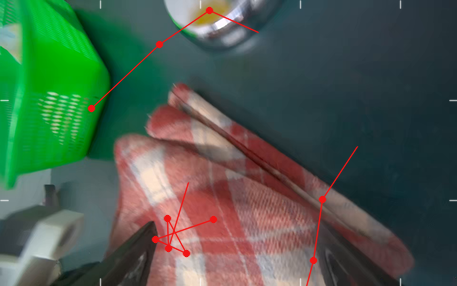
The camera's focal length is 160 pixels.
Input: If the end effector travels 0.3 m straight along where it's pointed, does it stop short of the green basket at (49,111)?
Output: No.
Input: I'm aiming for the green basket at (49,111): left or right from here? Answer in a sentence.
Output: Measured against the claw, the green basket at (49,111) lies left.
